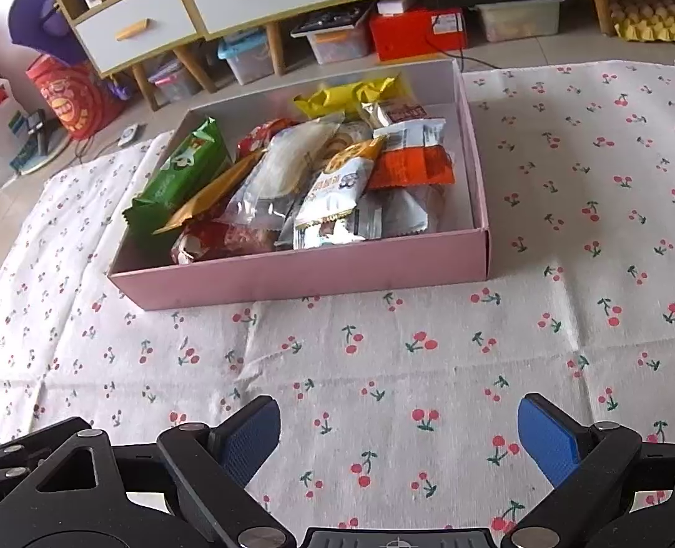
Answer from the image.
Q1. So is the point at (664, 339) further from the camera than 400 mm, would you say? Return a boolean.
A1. false

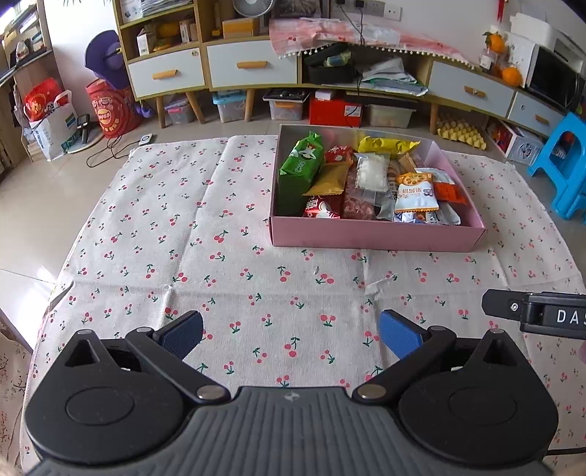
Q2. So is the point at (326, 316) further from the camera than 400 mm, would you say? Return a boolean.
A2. false

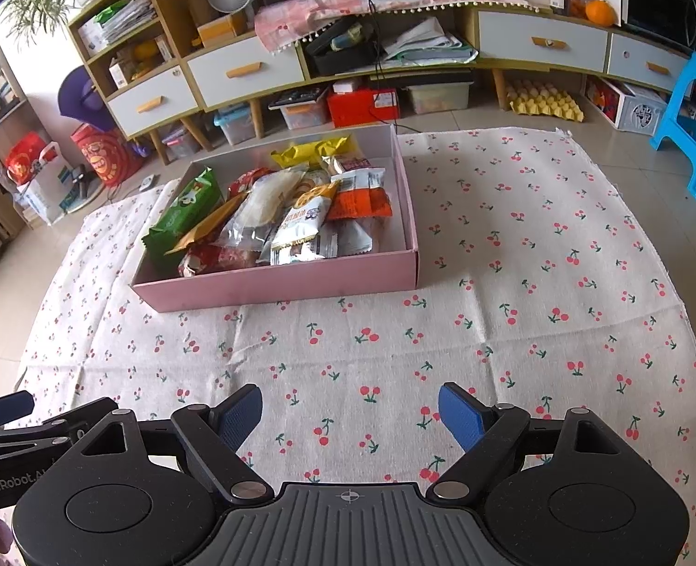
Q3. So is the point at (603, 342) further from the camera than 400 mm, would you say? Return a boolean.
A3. false

